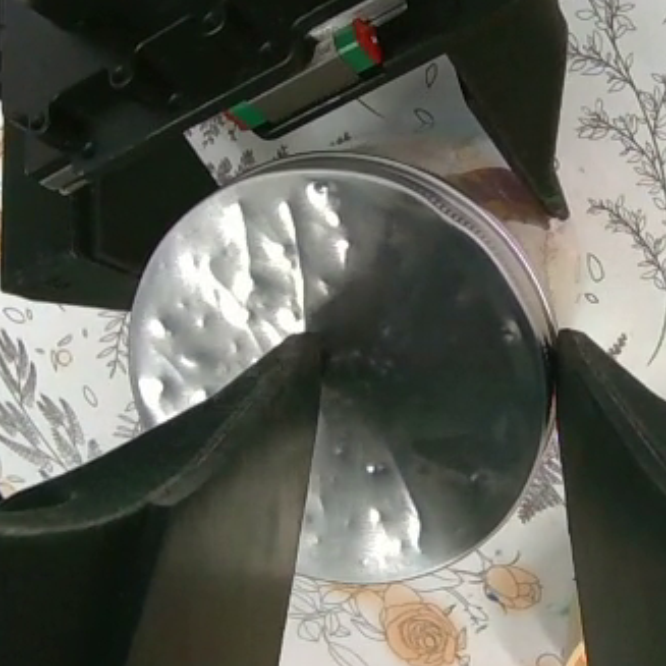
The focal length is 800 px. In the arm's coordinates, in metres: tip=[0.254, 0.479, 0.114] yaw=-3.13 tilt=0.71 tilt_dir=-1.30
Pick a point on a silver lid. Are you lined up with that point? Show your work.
Silver lid: at (353, 249)
Going straight down, the gripper lands at: (435, 350)
Error right in the picture ≈ -0.013 m
Error up in the picture ≈ 0.020 m
Picture right, in the arm's axes = (cos(yaw), sin(yaw)) = (cos(-3.13), sin(-3.13)) = (-1.000, -0.012)
Picture up, in the arm's axes = (-sin(yaw), cos(yaw)) = (0.012, -1.000)
Move = error right × picture right + error up × picture up = -0.013 × (-1.000, -0.012) + 0.020 × (0.012, -1.000) = (0.013, -0.020) m
New position = tip + move = (0.254, 0.479) + (0.013, -0.020) = (0.267, 0.459) m
Length of the move = √(0.013² + (-0.020)²) = 0.024 m
Lined up (within 0.02 m)? 0.024 ≥ 0.02, so no
